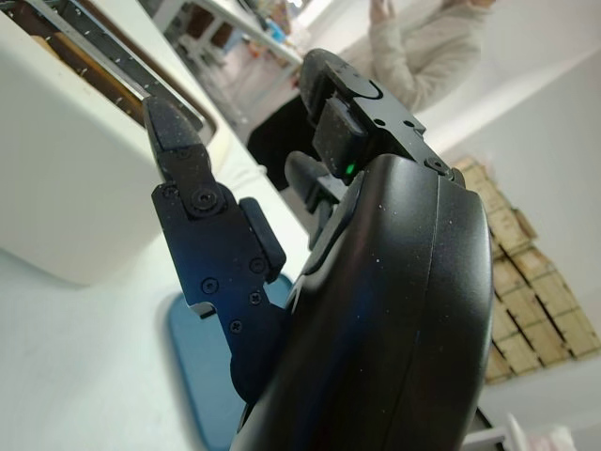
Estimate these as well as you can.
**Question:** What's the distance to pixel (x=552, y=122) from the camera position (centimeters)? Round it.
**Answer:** 228

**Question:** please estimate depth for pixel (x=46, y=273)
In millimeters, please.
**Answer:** 224

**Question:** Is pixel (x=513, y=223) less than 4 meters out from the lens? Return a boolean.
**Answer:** True

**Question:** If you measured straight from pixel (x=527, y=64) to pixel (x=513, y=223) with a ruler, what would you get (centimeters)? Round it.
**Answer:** 142

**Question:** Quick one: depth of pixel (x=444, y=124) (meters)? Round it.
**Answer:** 2.89

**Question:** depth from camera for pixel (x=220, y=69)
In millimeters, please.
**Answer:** 3266

